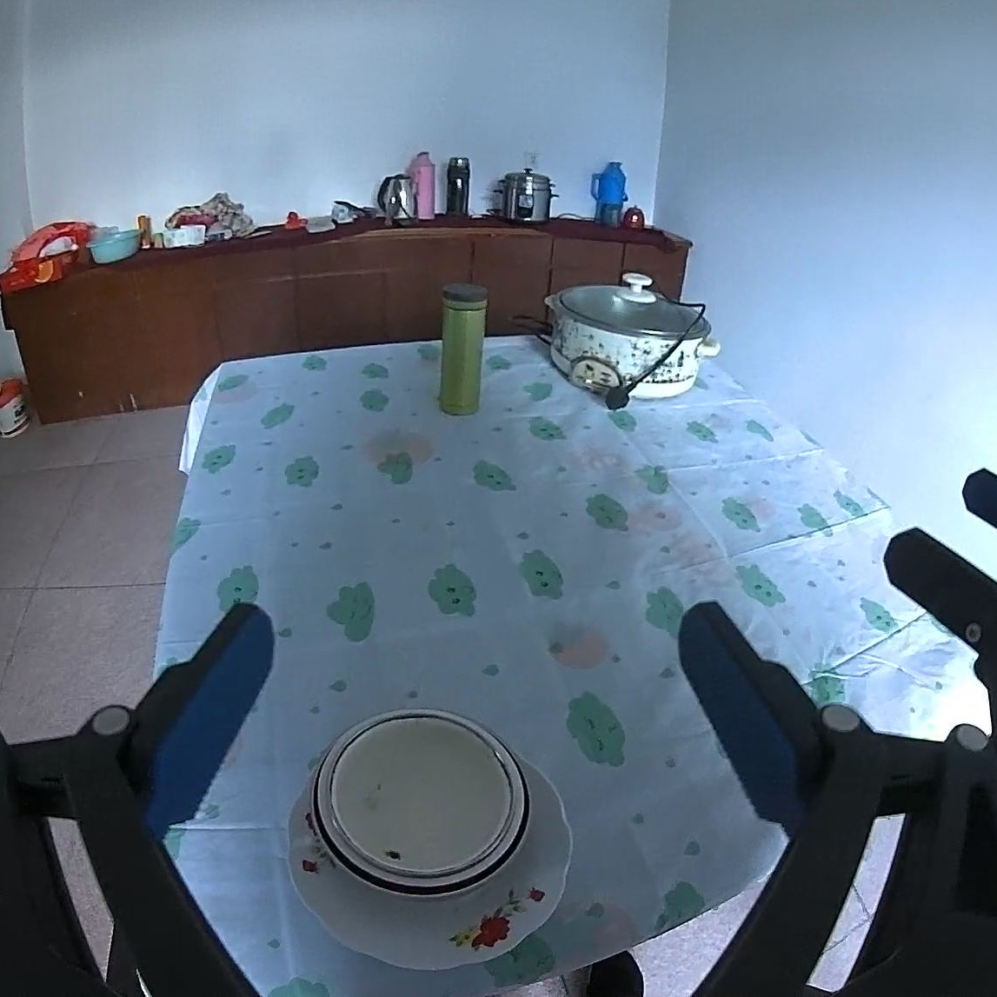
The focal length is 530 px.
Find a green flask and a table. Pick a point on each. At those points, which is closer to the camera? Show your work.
Green flask: at (461, 350), depth ≈ 73.4 cm
Table: at (402, 546), depth ≈ 55.2 cm
Depths: 55.2 < 73.4
Answer: table
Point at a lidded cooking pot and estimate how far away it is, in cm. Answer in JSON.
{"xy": [633, 342], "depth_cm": 79.2}
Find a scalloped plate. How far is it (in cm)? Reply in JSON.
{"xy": [489, 911], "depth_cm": 23.8}
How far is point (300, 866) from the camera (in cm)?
24.2
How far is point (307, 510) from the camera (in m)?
0.588
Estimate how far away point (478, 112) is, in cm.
230.9
